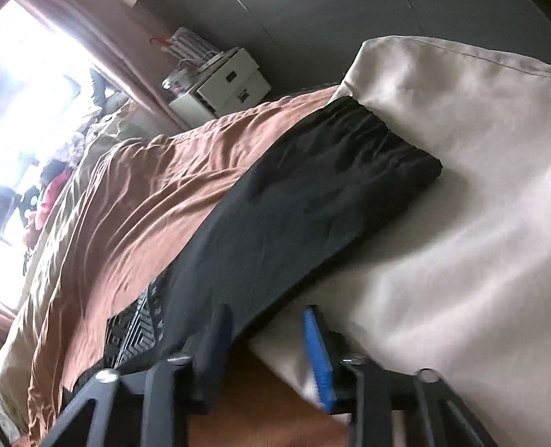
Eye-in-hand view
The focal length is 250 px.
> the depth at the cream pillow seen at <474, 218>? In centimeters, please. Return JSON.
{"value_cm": 11}
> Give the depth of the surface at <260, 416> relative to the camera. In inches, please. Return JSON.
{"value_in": 6}
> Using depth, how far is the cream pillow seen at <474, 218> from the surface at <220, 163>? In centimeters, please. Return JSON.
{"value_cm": 33}
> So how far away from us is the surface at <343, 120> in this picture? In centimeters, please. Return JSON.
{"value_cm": 21}
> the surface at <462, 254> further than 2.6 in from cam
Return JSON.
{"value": true}
